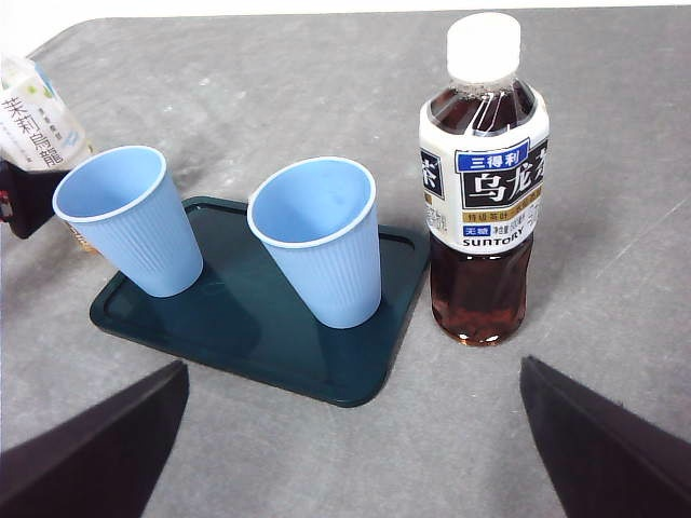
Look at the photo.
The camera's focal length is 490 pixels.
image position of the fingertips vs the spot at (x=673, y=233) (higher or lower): lower
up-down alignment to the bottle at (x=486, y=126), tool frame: up 1.9 inches
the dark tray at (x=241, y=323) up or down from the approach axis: down
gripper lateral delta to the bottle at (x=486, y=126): right 2.2 inches
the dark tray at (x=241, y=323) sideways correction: left 3.5 inches
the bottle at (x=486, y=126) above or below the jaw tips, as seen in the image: above
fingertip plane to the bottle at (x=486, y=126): 4.5 inches
